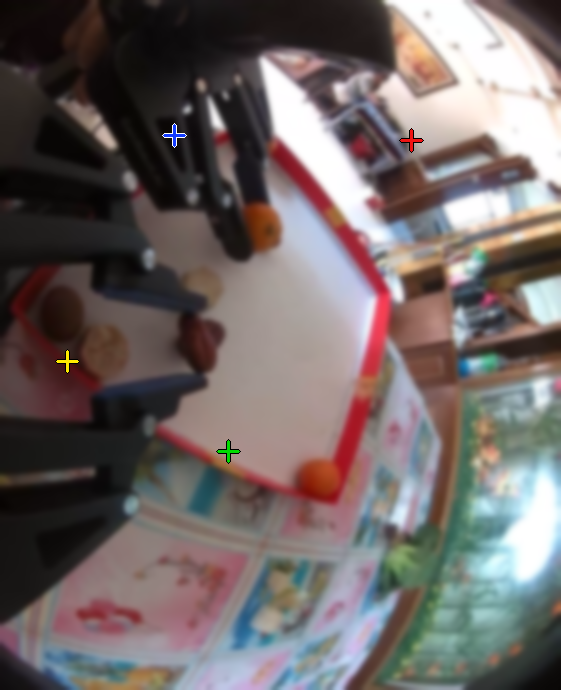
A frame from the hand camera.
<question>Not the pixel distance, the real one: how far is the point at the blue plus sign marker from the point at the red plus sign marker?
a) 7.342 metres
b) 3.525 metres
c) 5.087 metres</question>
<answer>c)</answer>
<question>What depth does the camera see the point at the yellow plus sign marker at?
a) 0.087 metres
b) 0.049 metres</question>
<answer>a)</answer>
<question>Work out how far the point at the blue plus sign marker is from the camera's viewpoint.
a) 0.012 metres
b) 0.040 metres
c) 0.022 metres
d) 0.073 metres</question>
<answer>d)</answer>
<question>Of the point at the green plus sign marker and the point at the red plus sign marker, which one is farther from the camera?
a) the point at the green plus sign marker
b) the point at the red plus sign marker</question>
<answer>b)</answer>
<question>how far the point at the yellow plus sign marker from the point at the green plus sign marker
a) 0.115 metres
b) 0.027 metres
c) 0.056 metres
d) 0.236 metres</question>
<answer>a)</answer>
